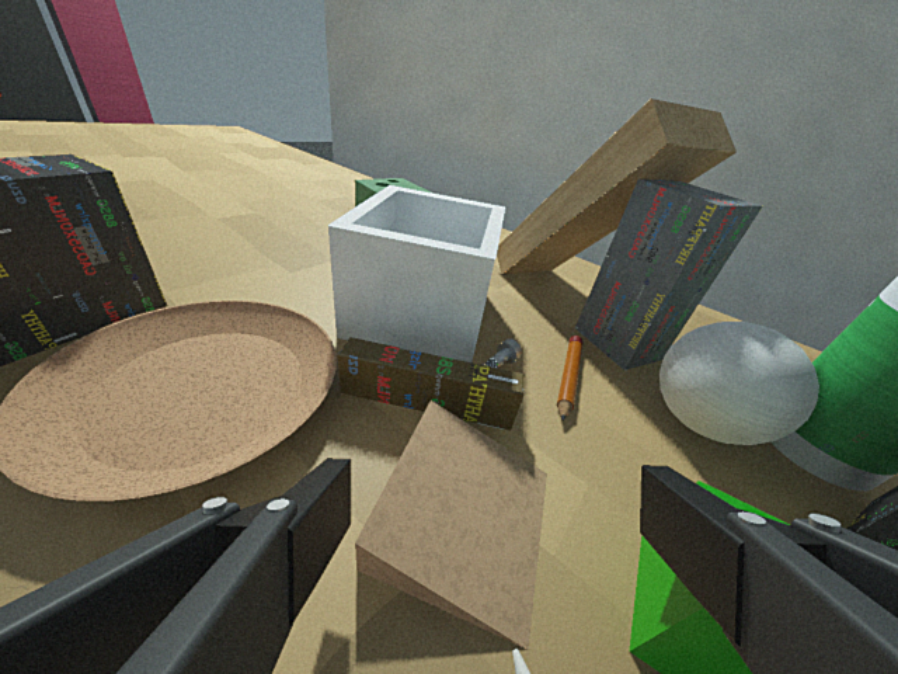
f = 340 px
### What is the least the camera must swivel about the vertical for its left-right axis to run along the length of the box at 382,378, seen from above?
approximately 10 deg

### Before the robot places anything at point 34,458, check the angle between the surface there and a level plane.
approximately 35 deg

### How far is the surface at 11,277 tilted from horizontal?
approximately 90 deg

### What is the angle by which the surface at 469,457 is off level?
approximately 19 deg

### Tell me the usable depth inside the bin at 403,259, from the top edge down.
approximately 2.6 inches

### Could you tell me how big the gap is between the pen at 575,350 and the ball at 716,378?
approximately 1.8 inches

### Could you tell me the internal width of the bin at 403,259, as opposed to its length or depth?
approximately 2.9 inches

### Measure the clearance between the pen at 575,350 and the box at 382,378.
approximately 1.0 inches

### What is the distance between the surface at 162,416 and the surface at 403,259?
approximately 5.4 inches

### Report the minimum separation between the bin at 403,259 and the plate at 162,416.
approximately 0.5 inches

